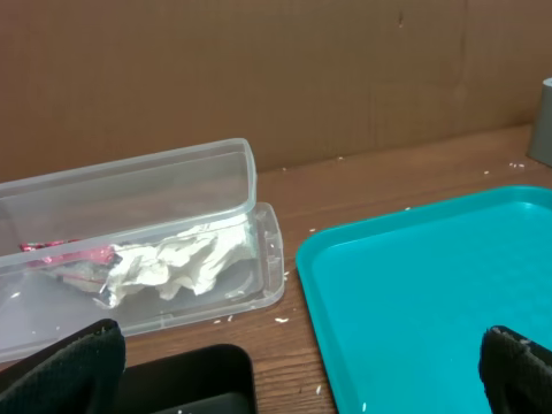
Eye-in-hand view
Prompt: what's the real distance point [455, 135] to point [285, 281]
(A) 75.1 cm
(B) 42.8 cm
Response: (B)

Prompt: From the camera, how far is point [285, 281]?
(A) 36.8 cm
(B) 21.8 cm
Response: (A)

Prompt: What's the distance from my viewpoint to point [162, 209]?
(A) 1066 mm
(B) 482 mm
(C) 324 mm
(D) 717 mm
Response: (B)

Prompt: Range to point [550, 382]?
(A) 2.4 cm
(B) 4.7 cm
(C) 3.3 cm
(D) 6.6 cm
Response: (D)

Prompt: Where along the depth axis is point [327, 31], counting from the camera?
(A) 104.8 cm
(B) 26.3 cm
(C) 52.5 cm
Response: (C)

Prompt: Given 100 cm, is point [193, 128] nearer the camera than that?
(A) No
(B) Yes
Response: (B)

